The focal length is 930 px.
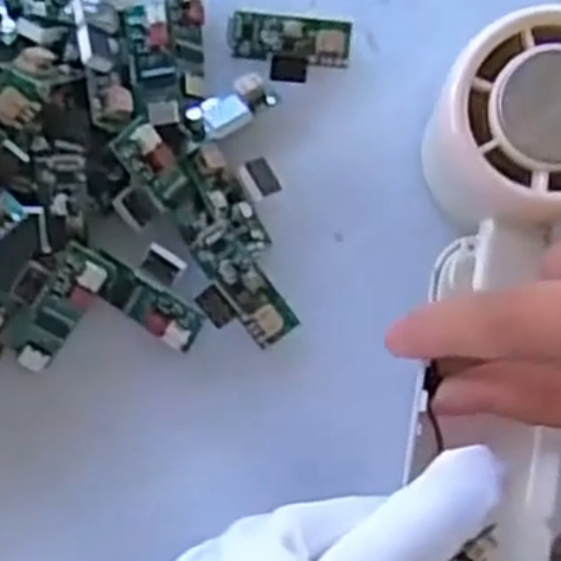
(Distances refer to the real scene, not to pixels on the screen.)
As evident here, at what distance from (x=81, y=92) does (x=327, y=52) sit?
7.9 centimetres

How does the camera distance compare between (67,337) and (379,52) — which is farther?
(379,52)

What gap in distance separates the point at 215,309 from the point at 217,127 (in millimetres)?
57

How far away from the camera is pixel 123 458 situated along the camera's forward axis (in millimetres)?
274

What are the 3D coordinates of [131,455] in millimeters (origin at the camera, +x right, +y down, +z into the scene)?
(-44, 52, 274)

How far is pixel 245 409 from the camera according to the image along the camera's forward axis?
0.279 meters

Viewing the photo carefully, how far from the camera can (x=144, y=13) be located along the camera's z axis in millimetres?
285

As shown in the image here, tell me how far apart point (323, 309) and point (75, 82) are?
100 mm

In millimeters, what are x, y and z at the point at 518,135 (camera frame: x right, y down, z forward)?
(62, -37, 251)

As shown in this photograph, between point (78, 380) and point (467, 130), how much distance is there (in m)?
0.131

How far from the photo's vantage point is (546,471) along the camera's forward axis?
0.886ft

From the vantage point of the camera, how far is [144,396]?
0.276 m

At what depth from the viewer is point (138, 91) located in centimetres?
28.1

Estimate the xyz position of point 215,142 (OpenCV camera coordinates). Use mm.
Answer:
(-20, -42, 286)

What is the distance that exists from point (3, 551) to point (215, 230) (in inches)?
4.43

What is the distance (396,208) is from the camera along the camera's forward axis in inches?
11.82

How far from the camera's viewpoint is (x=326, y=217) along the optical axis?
29.6cm

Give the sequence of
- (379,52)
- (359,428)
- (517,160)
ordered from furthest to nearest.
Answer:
(379,52), (359,428), (517,160)

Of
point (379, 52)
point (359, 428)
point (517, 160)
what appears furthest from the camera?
point (379, 52)

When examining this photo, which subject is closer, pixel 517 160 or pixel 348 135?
pixel 517 160

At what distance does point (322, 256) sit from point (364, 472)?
67mm

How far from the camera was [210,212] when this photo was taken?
0.926 feet
